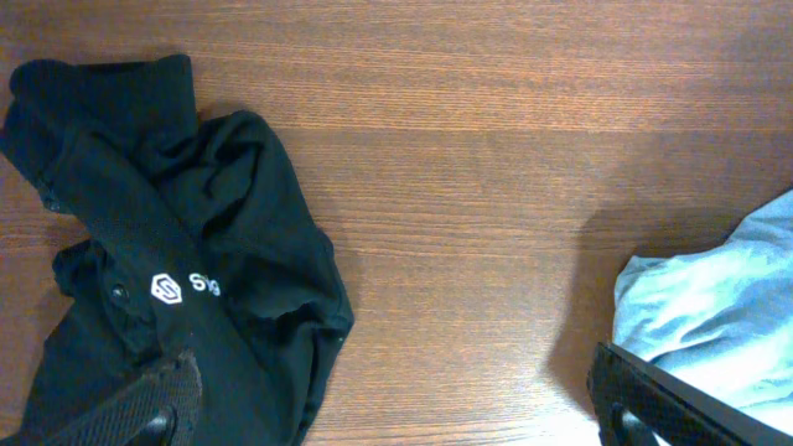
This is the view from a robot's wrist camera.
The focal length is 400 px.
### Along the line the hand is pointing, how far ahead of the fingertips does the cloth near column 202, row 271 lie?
0.155 m

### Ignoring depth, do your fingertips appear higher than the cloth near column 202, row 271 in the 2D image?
No

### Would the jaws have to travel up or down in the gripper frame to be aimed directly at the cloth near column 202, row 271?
Down

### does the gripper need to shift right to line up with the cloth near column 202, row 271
No

